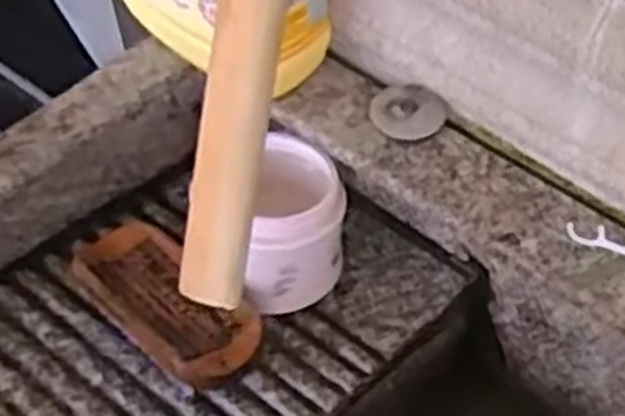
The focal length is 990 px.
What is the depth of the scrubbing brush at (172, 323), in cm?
60.7
